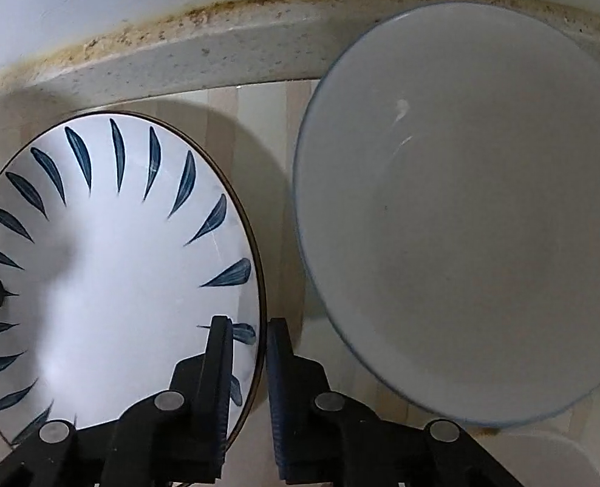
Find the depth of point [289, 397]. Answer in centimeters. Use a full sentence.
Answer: From the viewpoint of this photo, point [289, 397] is 8.3 centimeters away.
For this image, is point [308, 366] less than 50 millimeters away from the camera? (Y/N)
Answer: N.
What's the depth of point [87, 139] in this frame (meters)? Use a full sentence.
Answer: The z-distance from the camera to point [87, 139] is 0.156 meters.
